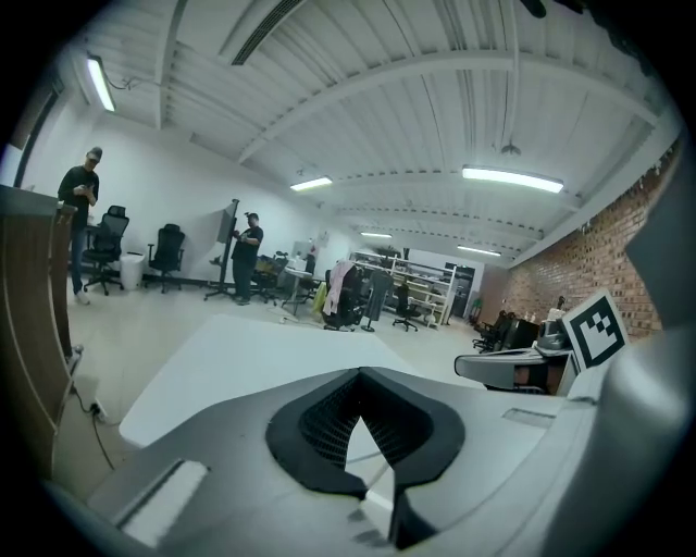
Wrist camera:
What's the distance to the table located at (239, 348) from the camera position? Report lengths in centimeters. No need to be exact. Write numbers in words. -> forty-four centimetres
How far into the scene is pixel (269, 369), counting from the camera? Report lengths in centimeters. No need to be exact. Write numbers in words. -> forty-one centimetres
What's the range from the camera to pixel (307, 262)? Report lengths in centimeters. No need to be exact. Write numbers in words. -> three hundred sixty-eight centimetres
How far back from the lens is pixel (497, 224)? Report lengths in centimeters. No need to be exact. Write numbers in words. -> two hundred sixty-one centimetres
